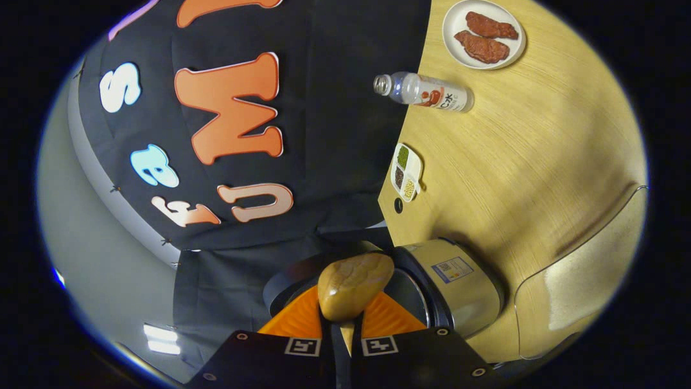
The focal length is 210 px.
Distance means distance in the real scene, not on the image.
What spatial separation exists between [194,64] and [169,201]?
0.660 m

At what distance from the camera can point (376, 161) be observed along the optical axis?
780 millimetres

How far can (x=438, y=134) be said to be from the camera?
1.523 ft

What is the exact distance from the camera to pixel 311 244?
1.077 metres

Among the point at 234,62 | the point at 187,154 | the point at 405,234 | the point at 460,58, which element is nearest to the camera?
the point at 460,58

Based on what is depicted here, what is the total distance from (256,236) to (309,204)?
34.9cm

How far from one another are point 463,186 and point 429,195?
0.150 m

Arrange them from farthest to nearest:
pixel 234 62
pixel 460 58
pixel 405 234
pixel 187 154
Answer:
pixel 405 234 > pixel 187 154 > pixel 234 62 > pixel 460 58

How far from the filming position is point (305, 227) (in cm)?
99.3

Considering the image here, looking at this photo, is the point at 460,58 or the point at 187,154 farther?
the point at 187,154

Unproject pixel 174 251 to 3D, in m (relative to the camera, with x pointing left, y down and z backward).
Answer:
(1.036, 0.408, -0.883)

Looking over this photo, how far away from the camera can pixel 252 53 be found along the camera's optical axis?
1.189 ft

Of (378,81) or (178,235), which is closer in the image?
(378,81)

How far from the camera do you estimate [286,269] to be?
0.274m

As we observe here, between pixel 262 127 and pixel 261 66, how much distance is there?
0.215 m

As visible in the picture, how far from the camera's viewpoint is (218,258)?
1018 millimetres

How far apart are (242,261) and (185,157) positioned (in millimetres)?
770

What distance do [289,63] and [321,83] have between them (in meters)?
0.112

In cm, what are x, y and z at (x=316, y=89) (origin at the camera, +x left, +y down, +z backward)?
(7.7, -33.0, -49.7)

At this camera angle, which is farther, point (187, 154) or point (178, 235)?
point (178, 235)

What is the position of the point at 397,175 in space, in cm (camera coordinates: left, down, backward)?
(-18.4, -7.6, -70.1)

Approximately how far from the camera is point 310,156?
2.275 feet

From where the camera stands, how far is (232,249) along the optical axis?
0.992m
